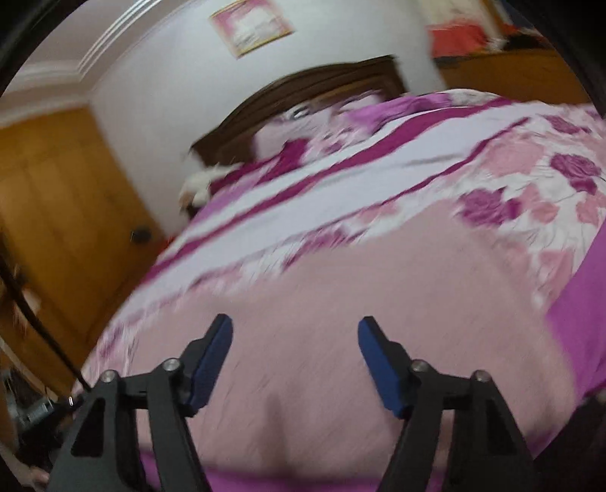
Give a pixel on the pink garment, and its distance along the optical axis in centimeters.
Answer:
(341,284), 24.4 centimeters

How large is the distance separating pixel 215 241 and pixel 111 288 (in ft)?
5.572

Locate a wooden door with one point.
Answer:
(64, 212)

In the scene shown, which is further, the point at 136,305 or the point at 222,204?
the point at 222,204

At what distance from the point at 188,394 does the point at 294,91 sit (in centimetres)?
215.6

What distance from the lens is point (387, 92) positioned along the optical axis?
4.964 ft

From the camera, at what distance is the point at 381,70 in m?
1.447

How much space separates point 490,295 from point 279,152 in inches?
71.33

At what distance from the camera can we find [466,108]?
0.464 meters

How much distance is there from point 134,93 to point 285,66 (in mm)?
1632

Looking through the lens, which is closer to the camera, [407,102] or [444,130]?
[444,130]

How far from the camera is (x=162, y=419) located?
0.046 m

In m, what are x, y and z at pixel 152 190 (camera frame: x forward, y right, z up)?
(2.177, -1.592, 0.766)

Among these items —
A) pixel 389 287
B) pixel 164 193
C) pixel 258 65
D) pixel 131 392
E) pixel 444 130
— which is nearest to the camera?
pixel 131 392

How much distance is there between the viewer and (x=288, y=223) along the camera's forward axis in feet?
1.530

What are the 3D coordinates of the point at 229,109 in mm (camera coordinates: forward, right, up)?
(1757, -599, 1371)

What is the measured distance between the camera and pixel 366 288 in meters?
0.223

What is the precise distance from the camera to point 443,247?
208 mm

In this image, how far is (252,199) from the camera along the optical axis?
0.841m
